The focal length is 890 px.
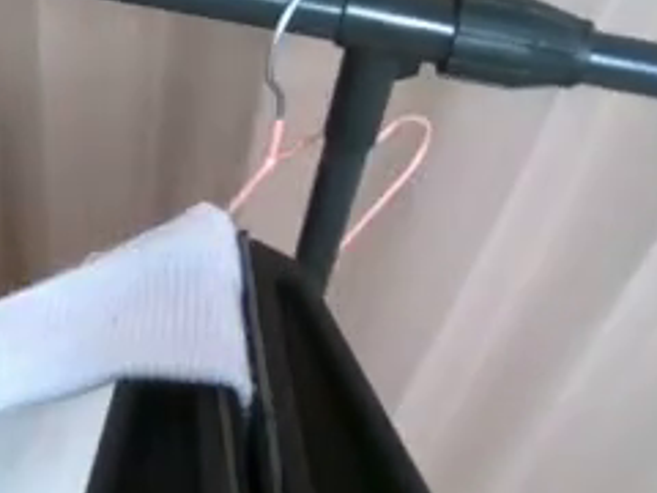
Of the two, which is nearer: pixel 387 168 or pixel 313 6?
pixel 313 6

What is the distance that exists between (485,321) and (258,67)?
41.2 cm

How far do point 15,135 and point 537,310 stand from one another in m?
0.592

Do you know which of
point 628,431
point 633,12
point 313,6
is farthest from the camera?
point 628,431

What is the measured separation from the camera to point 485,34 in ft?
1.129

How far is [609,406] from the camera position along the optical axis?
1.121 meters

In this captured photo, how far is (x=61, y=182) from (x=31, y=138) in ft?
0.184

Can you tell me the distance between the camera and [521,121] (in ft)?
2.787

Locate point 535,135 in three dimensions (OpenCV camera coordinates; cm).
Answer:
(17.9, -9.8, 85.6)

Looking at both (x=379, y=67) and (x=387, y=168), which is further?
(x=387, y=168)

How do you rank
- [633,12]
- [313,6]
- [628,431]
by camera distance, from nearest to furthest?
[313,6] → [633,12] → [628,431]

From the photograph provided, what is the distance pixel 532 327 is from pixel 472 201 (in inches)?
8.01

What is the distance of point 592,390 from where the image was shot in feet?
3.618

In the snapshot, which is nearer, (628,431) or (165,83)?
(165,83)

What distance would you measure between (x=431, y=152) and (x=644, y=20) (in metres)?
0.211

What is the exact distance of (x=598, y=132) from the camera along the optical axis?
866mm

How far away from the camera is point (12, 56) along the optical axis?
83.0 cm

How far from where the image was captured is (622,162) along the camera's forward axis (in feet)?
2.911

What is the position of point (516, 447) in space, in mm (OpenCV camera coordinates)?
(235, 261, 1197)

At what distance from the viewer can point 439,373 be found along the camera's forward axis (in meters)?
1.113

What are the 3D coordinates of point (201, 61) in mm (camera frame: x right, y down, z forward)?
(-120, -172, 835)

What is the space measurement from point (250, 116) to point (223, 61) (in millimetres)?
57

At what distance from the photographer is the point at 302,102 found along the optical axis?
2.739 ft
